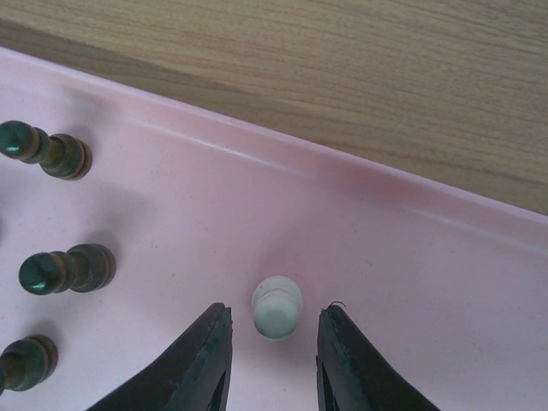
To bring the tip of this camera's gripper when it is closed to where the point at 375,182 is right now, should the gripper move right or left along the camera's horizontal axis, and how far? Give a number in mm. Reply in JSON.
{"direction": "right", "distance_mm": 30}

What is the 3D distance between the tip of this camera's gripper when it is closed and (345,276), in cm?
2.7

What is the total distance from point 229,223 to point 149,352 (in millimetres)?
49

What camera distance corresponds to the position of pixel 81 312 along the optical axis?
0.11 m

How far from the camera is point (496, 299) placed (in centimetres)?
10.4

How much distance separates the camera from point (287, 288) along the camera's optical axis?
0.10 meters

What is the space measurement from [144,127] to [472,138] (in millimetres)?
112

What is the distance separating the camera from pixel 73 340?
110 millimetres

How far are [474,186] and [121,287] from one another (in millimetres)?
123

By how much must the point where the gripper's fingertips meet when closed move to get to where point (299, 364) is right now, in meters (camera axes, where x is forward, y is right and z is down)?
(0.010, 0.007, 0.017)

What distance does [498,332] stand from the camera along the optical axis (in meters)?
0.10

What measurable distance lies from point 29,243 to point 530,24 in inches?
7.48

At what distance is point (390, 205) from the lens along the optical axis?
10.9 centimetres

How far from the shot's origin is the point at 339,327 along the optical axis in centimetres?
7.4

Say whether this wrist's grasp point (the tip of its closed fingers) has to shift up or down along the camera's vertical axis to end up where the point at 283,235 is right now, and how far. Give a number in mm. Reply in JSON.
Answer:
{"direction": "up", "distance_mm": 24}

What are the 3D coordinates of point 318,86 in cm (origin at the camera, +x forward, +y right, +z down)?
(11.8, 1.6, -4.2)

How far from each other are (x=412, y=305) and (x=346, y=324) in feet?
0.13

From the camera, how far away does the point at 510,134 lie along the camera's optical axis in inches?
4.44

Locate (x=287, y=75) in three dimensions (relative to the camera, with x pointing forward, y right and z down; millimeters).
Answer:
(119, 5, -46)

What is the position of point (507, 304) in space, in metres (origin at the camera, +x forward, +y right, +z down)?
(0.104, 0.073, 0.031)

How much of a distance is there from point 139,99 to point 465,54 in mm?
112

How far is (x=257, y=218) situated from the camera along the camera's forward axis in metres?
0.11
